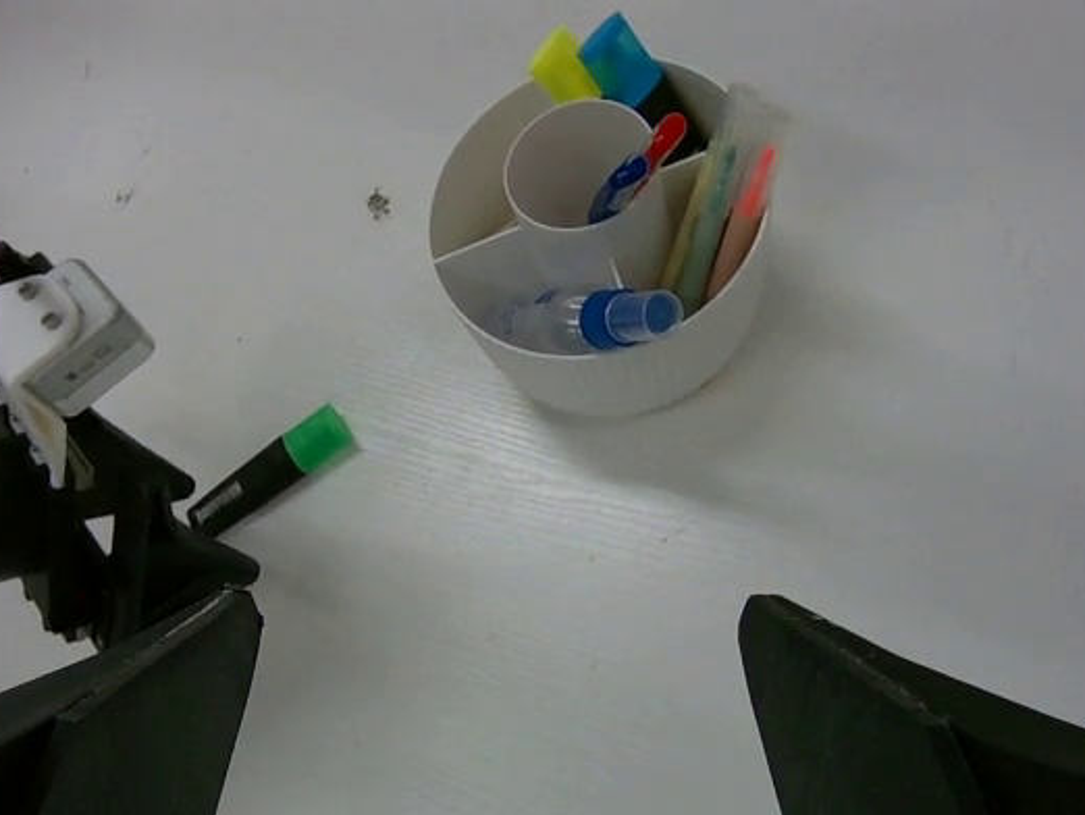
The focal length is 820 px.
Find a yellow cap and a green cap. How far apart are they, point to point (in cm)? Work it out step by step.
Yellow cap: pixel (558, 67), depth ≈ 35.1 cm
Green cap: pixel (323, 435), depth ≈ 45.2 cm
Gap in the image plane ≈ 19.4 cm
Depth gap = 45.2 − 35.1 = 10.1 cm
Straight-line distance = √(gap in the image plane² + depth gap²) = √(19.4² + 10.1²) = 21.9 cm
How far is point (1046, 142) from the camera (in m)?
0.391
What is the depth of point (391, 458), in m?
0.448
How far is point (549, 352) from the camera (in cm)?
34.4
